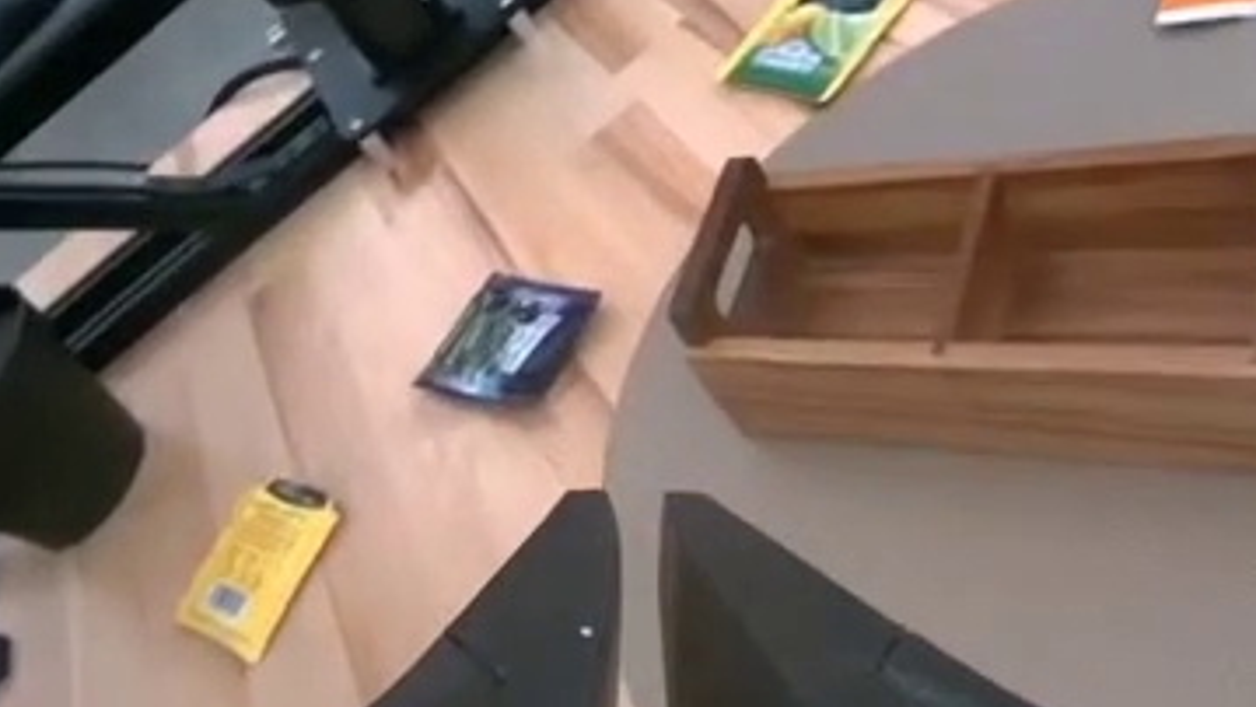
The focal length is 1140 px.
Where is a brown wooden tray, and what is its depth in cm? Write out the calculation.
Location: (1002, 306)
Opposite edges: (1162, 463), (1187, 142)
Size in the image = √((1187 − 1162)² + (463 − 142)²) = 322 px
True size ≈ 8.9 cm
Distance from the camera = focal length × true size / size in the image = 1140 × 8.9 / 322 = 31.5 cm
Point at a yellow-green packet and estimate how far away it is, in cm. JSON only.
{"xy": [799, 57], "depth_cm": 49.4}
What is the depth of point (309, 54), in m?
0.705
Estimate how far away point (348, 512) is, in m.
0.483
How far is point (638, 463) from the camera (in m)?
0.413
